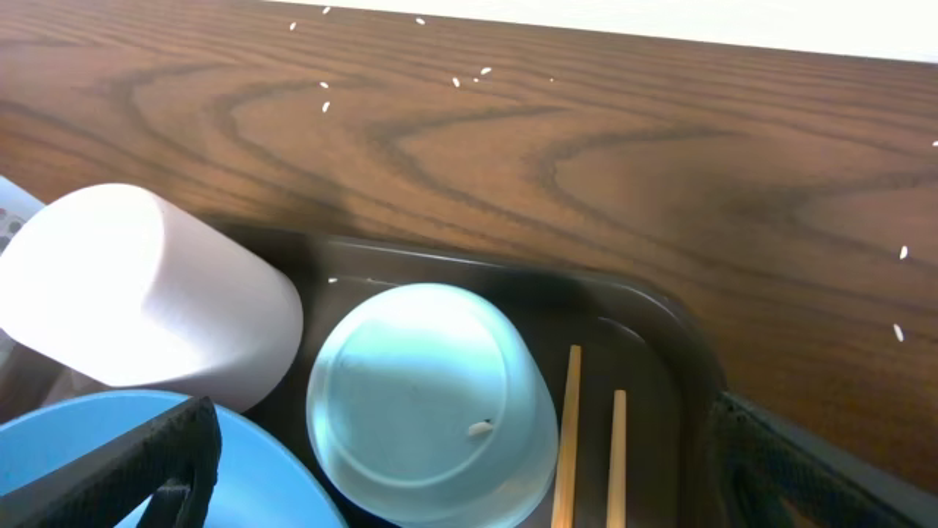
Q: In this photo, which edge of the light blue cup at (428, 374) faces toward the white cup at (144, 301): right or left?
A: left
Q: Is this statement false or true: the white cup at (144, 301) is not to the right of the light blue cup at (428, 374)?
A: true
